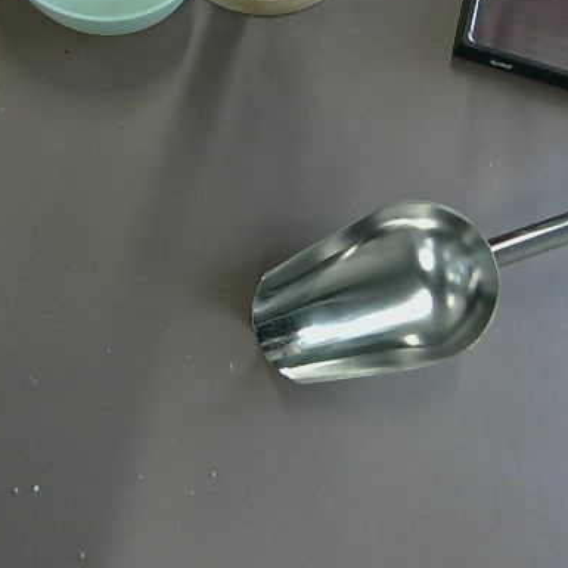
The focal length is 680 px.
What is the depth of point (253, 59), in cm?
47.7
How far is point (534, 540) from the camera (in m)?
0.416
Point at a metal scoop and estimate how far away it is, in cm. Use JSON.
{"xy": [394, 294], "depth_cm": 41.7}
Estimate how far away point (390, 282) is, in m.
0.418
